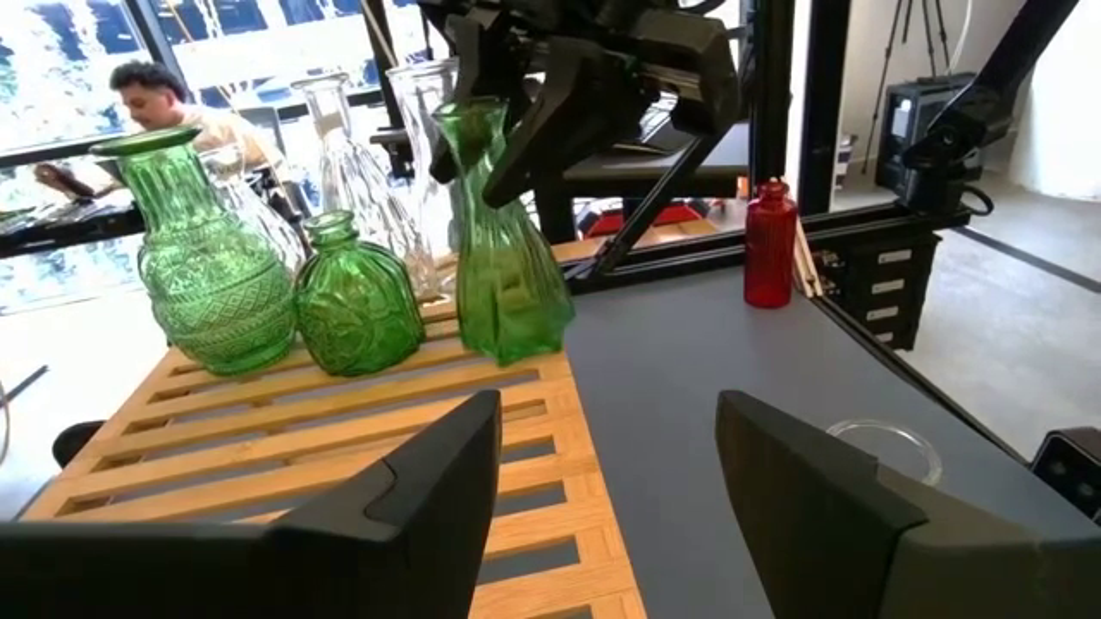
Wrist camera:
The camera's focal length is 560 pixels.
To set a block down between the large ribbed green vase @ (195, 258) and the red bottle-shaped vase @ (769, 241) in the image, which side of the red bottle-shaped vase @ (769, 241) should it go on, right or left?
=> left
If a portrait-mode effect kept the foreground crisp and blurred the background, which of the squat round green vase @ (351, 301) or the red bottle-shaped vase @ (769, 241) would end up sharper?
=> the squat round green vase
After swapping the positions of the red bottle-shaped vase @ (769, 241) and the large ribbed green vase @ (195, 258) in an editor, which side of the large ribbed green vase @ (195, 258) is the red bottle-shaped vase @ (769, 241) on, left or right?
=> left
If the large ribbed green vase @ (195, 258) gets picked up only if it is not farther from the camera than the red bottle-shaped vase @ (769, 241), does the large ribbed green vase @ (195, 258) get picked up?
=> yes
